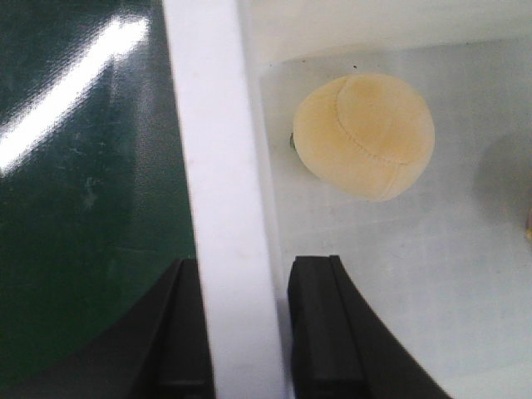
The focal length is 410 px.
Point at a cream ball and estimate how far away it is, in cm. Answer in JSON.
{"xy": [366, 134], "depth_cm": 23.3}
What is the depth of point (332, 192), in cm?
30.1
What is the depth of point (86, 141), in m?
0.303
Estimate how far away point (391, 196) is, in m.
0.255
